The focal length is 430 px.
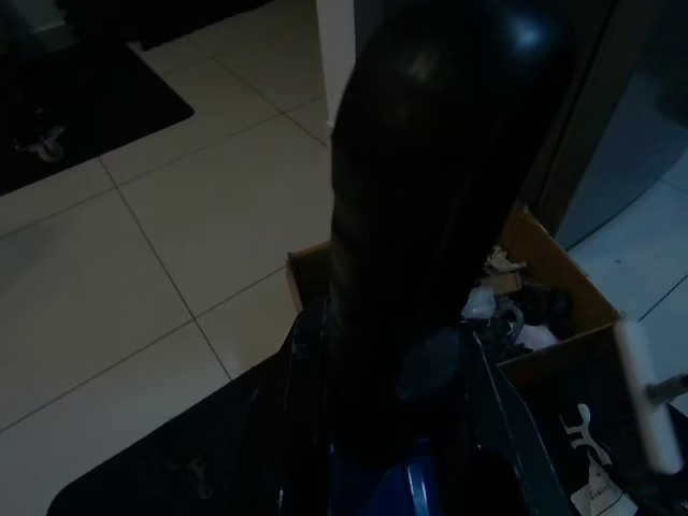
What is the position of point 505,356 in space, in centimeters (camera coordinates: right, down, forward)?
(25.1, 15.2, 67.2)

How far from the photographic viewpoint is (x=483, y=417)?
0.063 metres

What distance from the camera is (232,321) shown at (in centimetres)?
90.9

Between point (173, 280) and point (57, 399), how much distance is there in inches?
12.59

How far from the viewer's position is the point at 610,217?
941 millimetres

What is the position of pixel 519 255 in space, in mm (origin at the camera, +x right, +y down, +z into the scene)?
(328, -8, 808)

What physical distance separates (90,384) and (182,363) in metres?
0.177

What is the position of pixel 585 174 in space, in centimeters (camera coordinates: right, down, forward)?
(38.3, -13.6, 68.2)

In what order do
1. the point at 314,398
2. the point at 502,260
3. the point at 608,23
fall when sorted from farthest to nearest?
the point at 502,260 → the point at 608,23 → the point at 314,398

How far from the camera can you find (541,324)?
0.708 m

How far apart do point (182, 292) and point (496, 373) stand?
97.1 cm

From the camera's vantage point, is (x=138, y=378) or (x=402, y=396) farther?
(x=138, y=378)

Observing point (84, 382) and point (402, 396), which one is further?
point (84, 382)

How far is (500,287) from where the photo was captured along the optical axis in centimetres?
75.5

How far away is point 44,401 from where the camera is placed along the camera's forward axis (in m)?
0.812

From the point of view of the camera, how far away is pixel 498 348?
68.3cm

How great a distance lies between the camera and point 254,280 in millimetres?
981

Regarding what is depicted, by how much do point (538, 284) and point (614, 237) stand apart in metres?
0.325

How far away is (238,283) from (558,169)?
682mm

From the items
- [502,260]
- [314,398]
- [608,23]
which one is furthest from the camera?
[502,260]

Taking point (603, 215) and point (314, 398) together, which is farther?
point (603, 215)

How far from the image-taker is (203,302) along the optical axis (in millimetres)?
942

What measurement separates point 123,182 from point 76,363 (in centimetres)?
55.7
